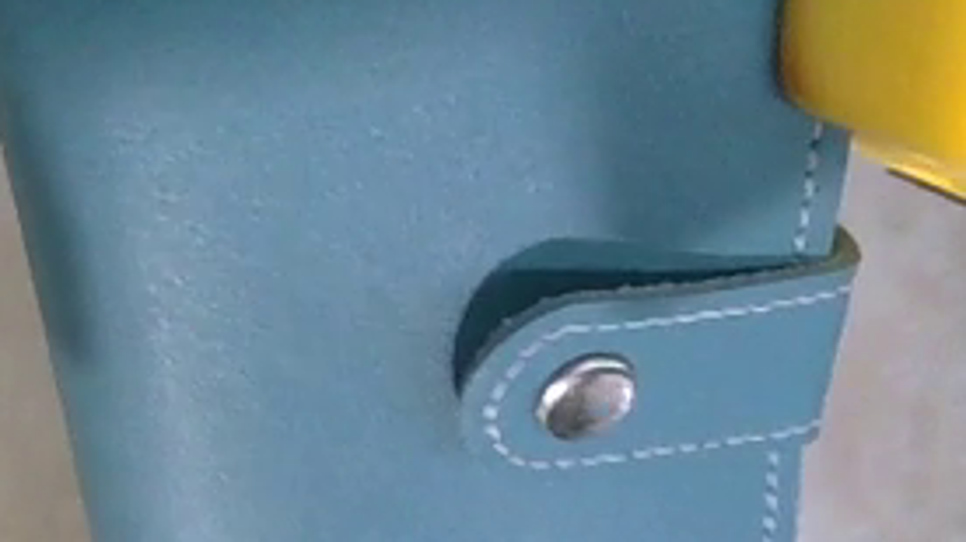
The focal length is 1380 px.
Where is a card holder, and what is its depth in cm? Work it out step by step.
Pixel: (428, 197)
Endpoints: (50, 339), (833, 228)
Span in the image = √((833 − 50)² + (339 − 228)²) = 791 px
Actual span ≈ 7.1 cm
Depth = focal length × actual span / span in the image = 1380 × 7.1 / 791 = 12.4 cm
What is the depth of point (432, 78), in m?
0.11
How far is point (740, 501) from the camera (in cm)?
14.2
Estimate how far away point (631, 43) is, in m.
0.12
